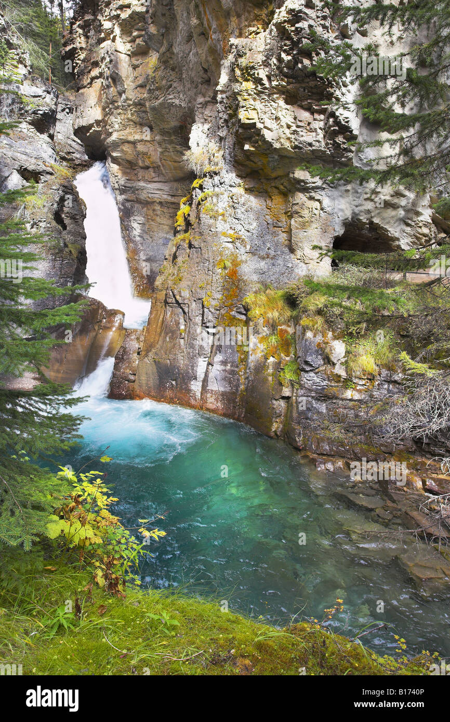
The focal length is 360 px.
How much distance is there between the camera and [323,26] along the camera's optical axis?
873 centimetres

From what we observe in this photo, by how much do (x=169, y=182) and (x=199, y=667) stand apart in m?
16.8

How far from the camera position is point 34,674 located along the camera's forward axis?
7.07 feet

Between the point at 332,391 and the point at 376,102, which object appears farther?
the point at 332,391

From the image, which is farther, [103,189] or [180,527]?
[103,189]

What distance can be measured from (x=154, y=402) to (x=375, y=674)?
8299 mm

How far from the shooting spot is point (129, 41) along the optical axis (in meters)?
14.4

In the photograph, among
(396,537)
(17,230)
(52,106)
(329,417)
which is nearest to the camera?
(17,230)

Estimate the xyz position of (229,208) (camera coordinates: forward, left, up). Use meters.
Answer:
(10.41, -0.14, 4.37)

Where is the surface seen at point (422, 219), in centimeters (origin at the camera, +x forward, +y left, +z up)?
(1088, -591, 423)

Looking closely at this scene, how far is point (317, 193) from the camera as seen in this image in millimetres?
10266

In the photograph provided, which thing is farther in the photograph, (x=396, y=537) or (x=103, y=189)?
(x=103, y=189)

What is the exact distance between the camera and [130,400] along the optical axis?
10383 mm

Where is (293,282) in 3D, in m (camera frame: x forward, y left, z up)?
(10.12, -1.90, 2.19)

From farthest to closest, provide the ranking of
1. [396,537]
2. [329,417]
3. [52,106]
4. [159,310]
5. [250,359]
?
[52,106]
[159,310]
[250,359]
[329,417]
[396,537]

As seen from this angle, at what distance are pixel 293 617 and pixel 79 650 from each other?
7.05 feet

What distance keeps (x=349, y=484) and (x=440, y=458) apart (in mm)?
1606

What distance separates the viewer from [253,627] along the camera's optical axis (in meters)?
3.03

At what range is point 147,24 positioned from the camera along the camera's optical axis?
42.8 ft

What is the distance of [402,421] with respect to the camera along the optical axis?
18.9 feet

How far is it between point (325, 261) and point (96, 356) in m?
7.68

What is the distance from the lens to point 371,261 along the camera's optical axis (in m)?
5.52

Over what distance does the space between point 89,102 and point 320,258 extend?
13.6 metres
